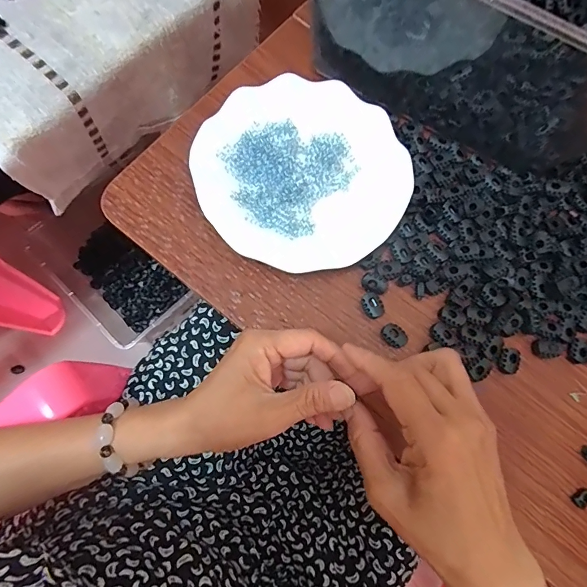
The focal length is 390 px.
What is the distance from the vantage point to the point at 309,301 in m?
0.348

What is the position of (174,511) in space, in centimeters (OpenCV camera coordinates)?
(-11.5, 21.0, 37.7)

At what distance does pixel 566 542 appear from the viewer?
306 millimetres

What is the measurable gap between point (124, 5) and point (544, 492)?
617 mm

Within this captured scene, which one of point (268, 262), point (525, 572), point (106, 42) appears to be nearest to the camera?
point (525, 572)

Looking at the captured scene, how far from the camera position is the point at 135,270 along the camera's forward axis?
32.95 inches

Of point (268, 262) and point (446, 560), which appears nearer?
point (446, 560)

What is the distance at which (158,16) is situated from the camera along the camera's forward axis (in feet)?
1.406

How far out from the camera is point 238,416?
0.828 feet

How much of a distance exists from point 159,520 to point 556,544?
0.330 metres

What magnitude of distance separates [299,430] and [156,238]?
0.327 metres

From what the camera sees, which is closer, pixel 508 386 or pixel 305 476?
pixel 508 386

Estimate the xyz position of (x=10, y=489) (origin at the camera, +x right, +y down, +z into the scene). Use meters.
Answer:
(-0.199, 0.138, 0.274)

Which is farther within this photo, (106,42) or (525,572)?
(106,42)

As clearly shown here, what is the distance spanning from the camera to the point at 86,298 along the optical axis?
822 mm

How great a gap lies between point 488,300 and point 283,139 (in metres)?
0.231

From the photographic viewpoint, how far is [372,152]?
0.369 metres

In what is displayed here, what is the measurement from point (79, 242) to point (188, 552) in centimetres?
69.0

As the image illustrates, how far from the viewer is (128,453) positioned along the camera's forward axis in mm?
267

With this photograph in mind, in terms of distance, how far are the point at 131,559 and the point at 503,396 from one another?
0.336 metres

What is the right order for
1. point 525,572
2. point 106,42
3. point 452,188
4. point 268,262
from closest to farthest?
point 525,572, point 268,262, point 452,188, point 106,42

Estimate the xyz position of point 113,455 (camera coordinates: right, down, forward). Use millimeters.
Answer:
(-123, 110, 267)

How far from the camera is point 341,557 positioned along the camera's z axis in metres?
0.394
